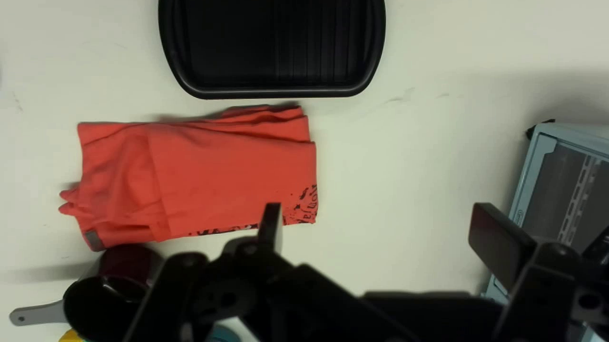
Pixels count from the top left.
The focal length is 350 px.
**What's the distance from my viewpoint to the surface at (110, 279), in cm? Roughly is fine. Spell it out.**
Fifty-one centimetres

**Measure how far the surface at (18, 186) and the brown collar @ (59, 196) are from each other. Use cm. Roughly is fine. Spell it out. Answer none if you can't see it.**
none

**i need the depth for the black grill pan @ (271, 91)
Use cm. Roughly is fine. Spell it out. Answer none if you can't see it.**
Forty-three centimetres

